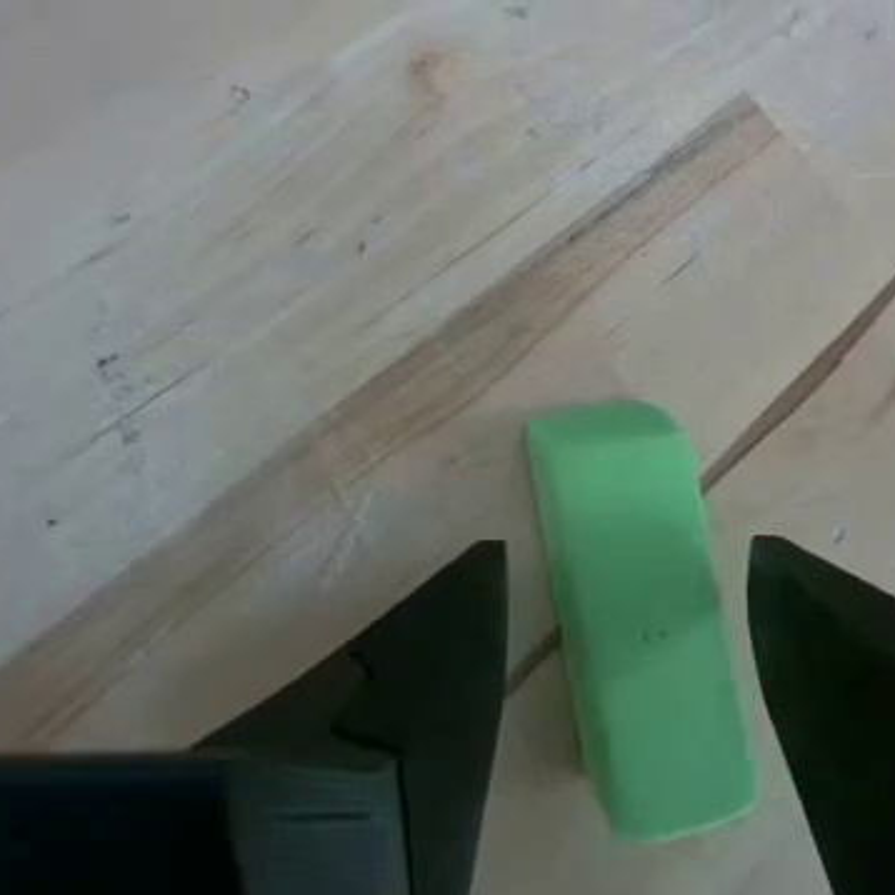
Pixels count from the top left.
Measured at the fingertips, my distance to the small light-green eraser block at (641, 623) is 1.0 centimetres.
